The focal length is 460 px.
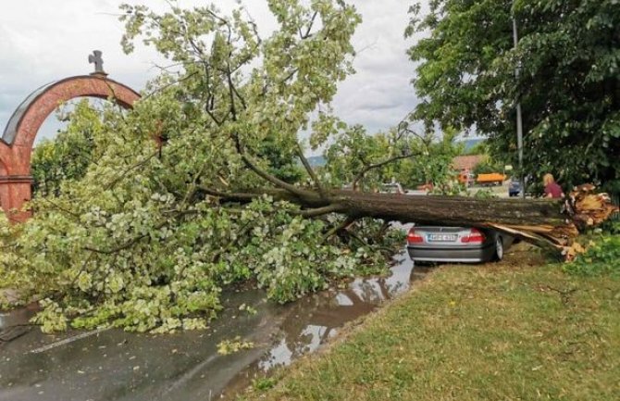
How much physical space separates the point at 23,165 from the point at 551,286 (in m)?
15.4

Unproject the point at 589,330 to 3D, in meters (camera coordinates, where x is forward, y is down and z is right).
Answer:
(4.49, 1.27, 2.74)

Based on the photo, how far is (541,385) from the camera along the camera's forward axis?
350cm

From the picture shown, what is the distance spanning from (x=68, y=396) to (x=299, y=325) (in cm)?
279

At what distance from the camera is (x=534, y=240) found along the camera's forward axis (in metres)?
7.80

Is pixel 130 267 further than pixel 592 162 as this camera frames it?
No

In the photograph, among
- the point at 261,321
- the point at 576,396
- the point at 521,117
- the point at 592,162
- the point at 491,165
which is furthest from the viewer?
the point at 491,165

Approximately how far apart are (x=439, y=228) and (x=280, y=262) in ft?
11.2

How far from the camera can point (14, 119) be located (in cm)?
1459

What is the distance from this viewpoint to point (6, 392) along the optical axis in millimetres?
4465

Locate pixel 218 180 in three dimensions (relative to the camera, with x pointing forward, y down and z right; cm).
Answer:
(852, -38, -169)

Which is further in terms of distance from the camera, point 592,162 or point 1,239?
point 592,162

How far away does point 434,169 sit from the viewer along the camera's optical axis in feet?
31.0

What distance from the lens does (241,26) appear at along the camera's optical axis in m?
7.93

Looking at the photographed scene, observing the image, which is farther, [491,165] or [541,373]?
[491,165]

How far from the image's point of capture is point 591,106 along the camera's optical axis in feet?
30.3

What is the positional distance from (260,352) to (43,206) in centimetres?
486

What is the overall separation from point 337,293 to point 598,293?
366 centimetres

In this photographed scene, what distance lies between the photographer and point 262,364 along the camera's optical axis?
481 cm

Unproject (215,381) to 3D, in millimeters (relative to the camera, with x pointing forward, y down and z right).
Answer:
(4426, 1743, -916)

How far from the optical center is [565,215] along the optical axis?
25.6 ft

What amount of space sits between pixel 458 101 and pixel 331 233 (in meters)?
7.49

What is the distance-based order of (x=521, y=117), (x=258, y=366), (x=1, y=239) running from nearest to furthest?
(x=258, y=366) → (x=1, y=239) → (x=521, y=117)
